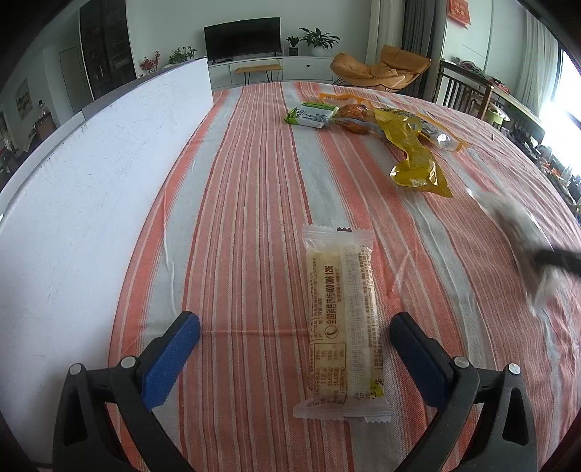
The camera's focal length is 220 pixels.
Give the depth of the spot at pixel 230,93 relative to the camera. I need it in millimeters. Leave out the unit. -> 370
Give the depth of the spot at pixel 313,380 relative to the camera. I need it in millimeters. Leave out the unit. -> 89
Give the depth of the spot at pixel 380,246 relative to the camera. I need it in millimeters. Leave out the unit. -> 140
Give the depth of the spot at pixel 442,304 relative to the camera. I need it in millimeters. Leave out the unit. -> 114
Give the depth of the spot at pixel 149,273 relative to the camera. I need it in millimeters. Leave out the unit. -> 127
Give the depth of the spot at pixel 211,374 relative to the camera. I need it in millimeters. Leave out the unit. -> 94
